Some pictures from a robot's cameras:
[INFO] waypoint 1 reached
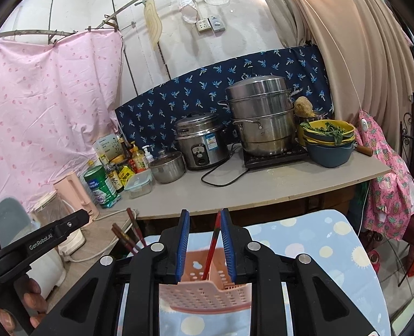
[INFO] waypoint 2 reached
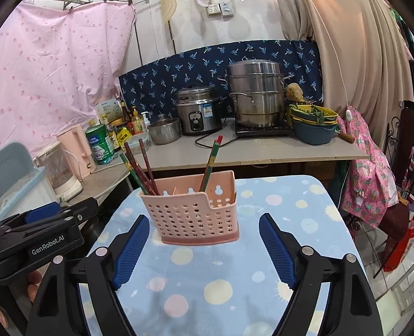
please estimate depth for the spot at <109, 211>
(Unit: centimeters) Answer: 67.6 cm
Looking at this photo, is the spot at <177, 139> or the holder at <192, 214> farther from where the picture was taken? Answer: The spot at <177, 139>
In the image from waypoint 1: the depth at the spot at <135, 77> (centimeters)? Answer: 105.8 cm
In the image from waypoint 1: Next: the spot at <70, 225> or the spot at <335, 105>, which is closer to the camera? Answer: The spot at <70, 225>
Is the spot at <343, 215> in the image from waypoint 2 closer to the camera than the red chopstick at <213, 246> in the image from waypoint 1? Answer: No
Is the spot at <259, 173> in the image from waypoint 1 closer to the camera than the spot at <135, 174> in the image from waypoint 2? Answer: No
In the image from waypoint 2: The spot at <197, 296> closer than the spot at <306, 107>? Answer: Yes
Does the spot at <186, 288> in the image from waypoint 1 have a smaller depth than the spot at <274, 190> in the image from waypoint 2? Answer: Yes
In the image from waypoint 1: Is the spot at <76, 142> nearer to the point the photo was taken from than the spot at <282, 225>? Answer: No
